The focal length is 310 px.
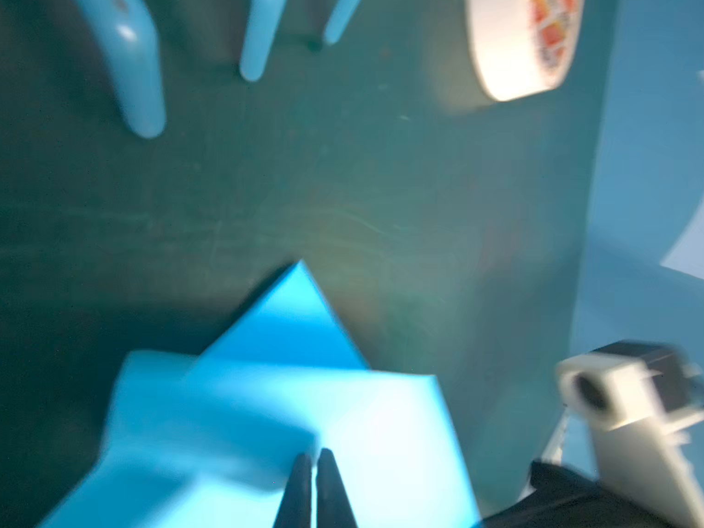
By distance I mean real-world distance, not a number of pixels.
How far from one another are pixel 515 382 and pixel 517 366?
16 millimetres

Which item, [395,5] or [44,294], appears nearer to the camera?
[44,294]

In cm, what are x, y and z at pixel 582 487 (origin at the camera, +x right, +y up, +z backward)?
(14.2, -13.0, -20.9)

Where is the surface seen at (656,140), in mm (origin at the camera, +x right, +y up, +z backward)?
(348, 134, -405)

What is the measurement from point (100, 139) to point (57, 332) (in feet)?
0.130

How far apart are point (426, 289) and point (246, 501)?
0.391 feet

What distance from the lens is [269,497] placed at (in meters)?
0.101

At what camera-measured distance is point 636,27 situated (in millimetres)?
390

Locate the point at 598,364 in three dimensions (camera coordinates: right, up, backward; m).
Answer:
(0.134, -0.052, -0.187)

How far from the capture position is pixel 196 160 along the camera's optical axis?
75 mm

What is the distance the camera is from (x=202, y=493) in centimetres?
8.5

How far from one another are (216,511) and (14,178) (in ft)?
0.317

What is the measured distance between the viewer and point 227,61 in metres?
0.078

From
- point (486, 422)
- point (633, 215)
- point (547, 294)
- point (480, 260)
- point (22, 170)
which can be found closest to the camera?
point (22, 170)

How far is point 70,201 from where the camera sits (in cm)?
5.8

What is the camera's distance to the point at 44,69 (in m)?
0.053

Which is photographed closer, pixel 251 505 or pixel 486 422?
pixel 251 505

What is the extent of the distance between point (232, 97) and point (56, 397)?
3.10 inches

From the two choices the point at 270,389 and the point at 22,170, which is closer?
the point at 22,170

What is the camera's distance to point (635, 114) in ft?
1.340

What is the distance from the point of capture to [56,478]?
0.062 meters

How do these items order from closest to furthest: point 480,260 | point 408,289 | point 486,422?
point 408,289, point 480,260, point 486,422

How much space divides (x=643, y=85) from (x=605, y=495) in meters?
0.415
